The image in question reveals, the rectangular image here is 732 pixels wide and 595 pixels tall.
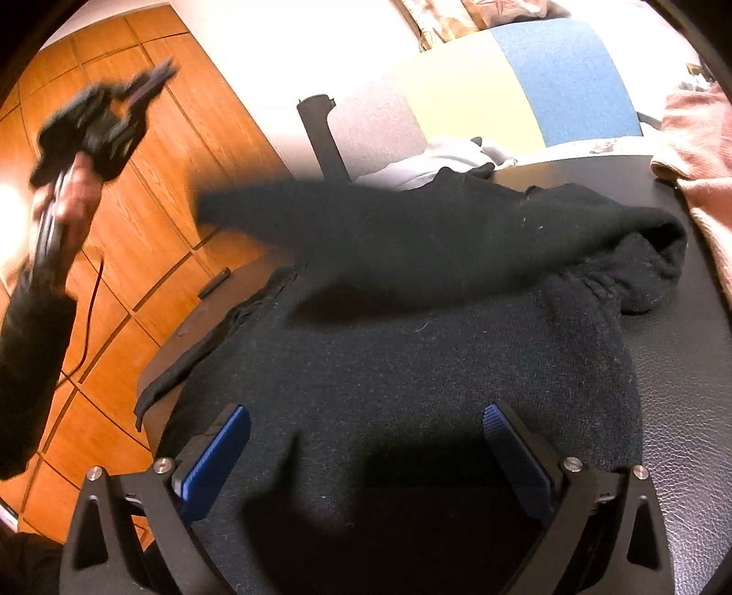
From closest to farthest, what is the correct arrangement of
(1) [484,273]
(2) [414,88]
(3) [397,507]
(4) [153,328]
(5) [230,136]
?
1. (3) [397,507]
2. (1) [484,273]
3. (2) [414,88]
4. (4) [153,328]
5. (5) [230,136]

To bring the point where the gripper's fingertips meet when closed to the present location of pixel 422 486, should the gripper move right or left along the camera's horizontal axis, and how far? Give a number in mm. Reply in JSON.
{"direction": "right", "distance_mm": 24}

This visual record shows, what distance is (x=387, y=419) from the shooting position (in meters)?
0.14

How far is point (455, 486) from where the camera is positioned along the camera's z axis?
0.10m

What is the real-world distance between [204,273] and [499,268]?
4.046ft

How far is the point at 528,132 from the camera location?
60.8 centimetres

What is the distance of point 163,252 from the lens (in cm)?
94.5

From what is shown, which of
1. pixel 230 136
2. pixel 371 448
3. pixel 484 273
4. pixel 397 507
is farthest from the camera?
pixel 230 136

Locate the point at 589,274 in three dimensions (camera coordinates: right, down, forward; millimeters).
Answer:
(144, -30, 137)

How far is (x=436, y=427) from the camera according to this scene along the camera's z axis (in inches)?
5.01

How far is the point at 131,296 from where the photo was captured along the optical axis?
33.08 inches

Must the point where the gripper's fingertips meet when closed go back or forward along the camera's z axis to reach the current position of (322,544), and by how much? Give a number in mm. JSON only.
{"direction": "back", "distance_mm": 30}

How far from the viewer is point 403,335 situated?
18.7 cm

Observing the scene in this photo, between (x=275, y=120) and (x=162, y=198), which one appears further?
(x=275, y=120)

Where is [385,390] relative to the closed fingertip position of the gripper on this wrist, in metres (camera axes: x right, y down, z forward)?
(0.010, 0.003, 0.030)

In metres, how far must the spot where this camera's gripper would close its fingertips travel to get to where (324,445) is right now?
0.04

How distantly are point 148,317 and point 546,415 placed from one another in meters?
1.25

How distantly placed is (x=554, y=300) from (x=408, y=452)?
121 millimetres

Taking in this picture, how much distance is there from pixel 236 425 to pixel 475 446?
10.2 cm

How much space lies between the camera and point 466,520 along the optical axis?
8.6cm

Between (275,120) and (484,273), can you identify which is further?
(275,120)

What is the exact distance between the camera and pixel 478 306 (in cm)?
17.3

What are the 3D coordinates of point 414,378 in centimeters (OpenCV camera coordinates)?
(2.8, 3.2, 15.7)

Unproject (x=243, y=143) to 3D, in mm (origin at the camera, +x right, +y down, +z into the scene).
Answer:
(-671, -981, 1219)

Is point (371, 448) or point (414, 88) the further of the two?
point (414, 88)

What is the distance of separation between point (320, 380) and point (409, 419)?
7.4 cm

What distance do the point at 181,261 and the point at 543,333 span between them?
4.190ft
